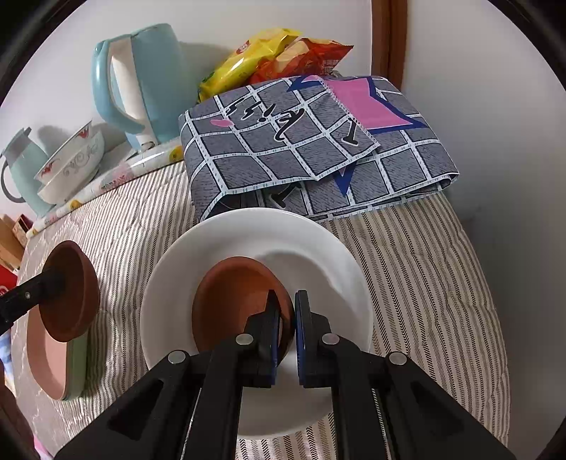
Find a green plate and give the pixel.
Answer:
[78,368]

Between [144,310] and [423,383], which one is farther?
[144,310]

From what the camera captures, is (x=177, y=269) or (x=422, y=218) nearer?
(x=177, y=269)

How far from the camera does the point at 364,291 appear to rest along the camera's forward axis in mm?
94

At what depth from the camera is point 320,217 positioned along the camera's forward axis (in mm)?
185

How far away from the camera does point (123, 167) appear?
0.235 m

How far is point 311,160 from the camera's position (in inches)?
7.24

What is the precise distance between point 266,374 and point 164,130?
0.321m

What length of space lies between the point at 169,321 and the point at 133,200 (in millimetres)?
212

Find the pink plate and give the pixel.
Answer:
(46, 361)

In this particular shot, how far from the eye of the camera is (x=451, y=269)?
0.150 m

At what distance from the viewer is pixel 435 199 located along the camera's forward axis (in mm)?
187

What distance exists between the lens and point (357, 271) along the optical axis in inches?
3.91

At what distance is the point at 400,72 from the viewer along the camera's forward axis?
29.7 cm

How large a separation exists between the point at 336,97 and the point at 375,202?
117 mm

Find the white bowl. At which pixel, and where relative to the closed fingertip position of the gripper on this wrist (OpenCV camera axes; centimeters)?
(311, 254), offset (1.2, -2.9, -0.9)

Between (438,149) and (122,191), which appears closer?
(438,149)

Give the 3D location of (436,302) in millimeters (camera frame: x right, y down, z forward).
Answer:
(117, 49, 138)

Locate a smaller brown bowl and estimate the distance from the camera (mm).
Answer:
[233, 300], 127 mm

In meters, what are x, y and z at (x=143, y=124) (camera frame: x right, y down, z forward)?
(-0.195, -0.158, 0.215)

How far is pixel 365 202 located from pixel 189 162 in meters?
0.159
